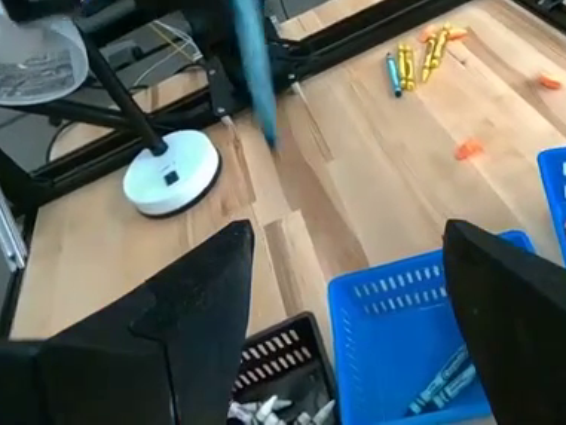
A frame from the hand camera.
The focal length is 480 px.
To touch the blue basket at 397,338, the robot must shift its gripper 0.06 m right, 0.22 m down and 0.21 m forward.
